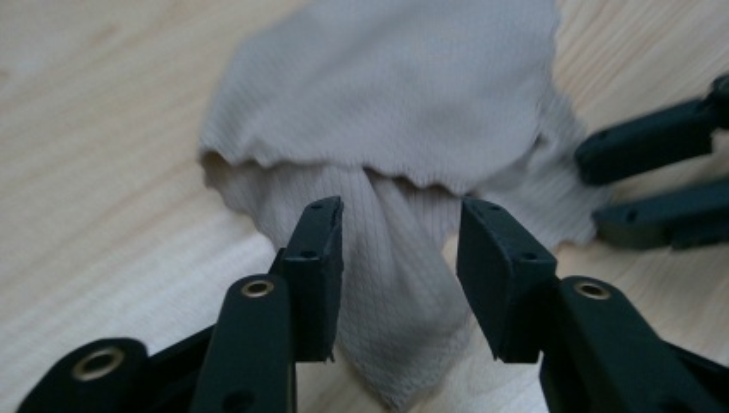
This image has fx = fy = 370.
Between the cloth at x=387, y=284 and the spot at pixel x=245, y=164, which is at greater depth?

spot at pixel x=245, y=164

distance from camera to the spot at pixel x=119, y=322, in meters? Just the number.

0.118

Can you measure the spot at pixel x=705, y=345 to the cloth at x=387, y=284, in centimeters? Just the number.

11.2

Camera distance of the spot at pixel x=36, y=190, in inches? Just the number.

5.5

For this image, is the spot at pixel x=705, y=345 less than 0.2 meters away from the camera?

Yep.

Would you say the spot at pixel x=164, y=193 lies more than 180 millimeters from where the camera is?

Nope.

